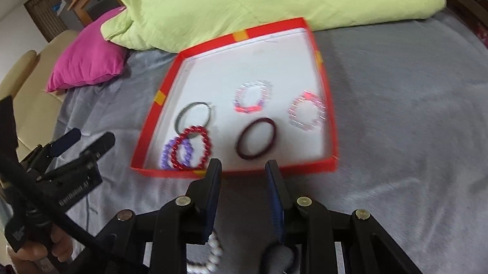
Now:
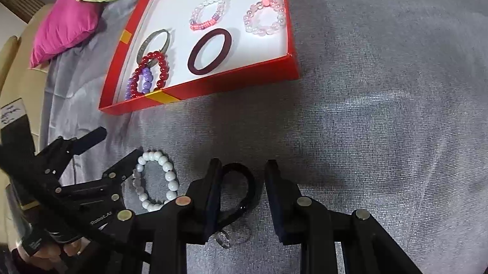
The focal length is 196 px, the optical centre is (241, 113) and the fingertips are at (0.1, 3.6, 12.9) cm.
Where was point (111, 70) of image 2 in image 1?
[144, 130]
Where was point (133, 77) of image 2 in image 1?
[173, 145]
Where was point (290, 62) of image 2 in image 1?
[334, 162]
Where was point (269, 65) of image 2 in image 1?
[314, 164]
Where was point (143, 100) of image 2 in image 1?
[184, 172]
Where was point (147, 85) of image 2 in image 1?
[188, 157]
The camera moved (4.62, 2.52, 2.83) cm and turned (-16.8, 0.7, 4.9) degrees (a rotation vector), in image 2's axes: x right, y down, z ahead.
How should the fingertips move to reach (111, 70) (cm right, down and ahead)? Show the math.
In image 1: (144, 130)
Lens distortion: too large to triangulate
Estimated depth ≈ 25.3 cm
Right of the camera ≈ -20.5 cm
Down from the camera ≈ -6.8 cm
Offset = (right, down, depth) - fingertips = (-20.5, -6.8, 25.3) - (0.1, 3.6, 12.9) = (-20.6, -10.4, 12.4) cm
Between the fingers? no
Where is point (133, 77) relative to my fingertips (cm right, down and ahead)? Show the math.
In image 1: (173, 145)
Lens distortion: too large to triangulate
Estimated depth ≈ 22.3 cm
Right of the camera ≈ -13.9 cm
Down from the camera ≈ -4.7 cm
Offset = (right, down, depth) - fingertips = (-13.9, -4.7, 22.3) - (0.1, 3.6, 12.9) = (-14.0, -8.3, 9.4) cm
Between the fingers? no
